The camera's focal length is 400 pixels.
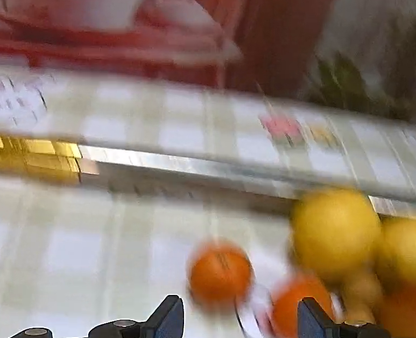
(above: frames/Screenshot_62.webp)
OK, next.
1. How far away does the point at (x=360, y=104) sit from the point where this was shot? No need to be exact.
647 millimetres.
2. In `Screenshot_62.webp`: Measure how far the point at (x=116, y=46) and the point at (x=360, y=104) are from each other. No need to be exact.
404 millimetres.
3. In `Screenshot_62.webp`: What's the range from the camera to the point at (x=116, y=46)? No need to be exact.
543 millimetres.
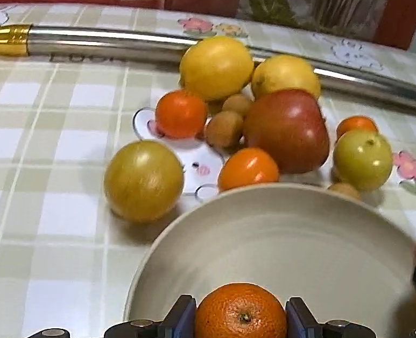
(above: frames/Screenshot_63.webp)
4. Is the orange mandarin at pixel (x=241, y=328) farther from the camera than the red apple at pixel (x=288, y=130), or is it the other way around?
The red apple.
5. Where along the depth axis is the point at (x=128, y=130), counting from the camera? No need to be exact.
298 millimetres.
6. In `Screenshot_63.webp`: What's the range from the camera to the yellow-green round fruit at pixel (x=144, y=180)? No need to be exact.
216 millimetres.
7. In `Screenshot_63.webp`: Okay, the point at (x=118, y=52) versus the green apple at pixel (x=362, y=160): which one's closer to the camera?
The green apple at pixel (x=362, y=160).
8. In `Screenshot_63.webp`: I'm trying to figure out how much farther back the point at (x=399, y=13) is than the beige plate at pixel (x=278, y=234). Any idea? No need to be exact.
467 millimetres.
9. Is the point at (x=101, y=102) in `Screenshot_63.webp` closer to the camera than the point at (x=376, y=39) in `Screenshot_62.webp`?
Yes.
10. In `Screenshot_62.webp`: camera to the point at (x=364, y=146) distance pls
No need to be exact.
389 millimetres.
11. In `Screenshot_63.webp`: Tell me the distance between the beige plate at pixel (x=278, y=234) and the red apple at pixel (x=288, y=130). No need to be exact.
68 millimetres.
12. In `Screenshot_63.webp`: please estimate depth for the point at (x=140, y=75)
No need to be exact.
353 millimetres.
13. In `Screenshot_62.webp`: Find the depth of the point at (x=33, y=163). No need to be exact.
267 millimetres.
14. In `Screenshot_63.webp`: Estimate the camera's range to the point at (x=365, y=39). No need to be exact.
738 millimetres.
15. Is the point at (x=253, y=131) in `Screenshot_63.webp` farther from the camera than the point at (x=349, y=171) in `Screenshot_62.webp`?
No.
